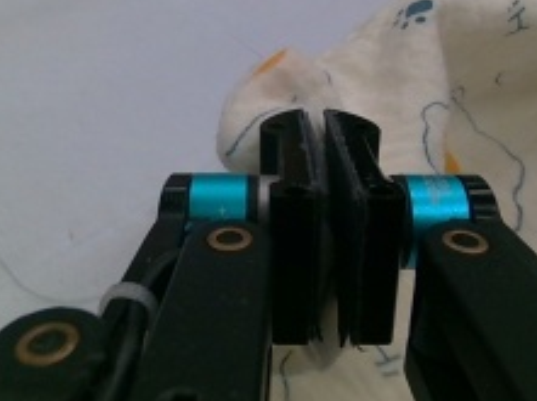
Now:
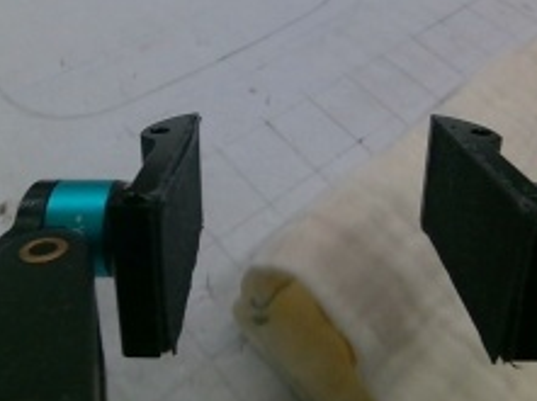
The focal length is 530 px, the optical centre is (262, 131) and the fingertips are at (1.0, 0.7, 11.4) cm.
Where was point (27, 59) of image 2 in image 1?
[37, 233]
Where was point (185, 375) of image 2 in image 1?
out of view
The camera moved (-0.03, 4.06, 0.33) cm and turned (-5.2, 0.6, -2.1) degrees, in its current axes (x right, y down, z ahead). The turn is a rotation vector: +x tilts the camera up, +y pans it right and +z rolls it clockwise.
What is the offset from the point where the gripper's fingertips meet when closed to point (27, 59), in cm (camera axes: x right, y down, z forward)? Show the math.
In image 1: (37, 233)
Lens distortion: small
Without the rotation = (37, 233) rotated by (5.2, -0.6, 2.1) degrees = (31, 176)
Shift in y = 176 - 59 = 117 px
Pixels from centre = 176 - 131 = 45 px
Depth = (focal length * move down - pixels from centre * move ahead) / shift = (530 * 4.06 - 45 * 0.33) / 117 = (2151.8 - 14.85) / 117 = 2136.95 / 117 = 18.3 cm
Right of the camera = (x - centre x) * depth / focal length = (27 - 262) * 18.3 / 530 = -8.1 cm
Down from the camera = (y - centre y) * depth / focal length = (59 - 131) * 18.3 / 530 = -2.5 cm
Offset = (right, down, depth) - fingertips = (-8.1, -2.5, 18.3) - (1.0, 0.7, 11.4) = (-9.1, -3.2, 6.9) cm
Is that point where the fingertips would close? no
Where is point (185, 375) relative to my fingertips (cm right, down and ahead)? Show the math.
In image 1: out of view, so can't triangulate
Estimated depth ≈ 12.0 cm
Right of the camera = (x - centre x) * depth / focal length = (185 - 262) * 12.0 / 530 = -1.7 cm
Down from the camera = (y - centre y) * depth / focal length = (375 - 131) * 12.0 / 530 = 5.5 cm
Offset = (right, down, depth) - fingertips = (-1.7, 5.5, 12.0) - (1.0, 0.7, 11.4) = (-2.7, 4.8, 0.6) cm
Is that point where the fingertips would close? no
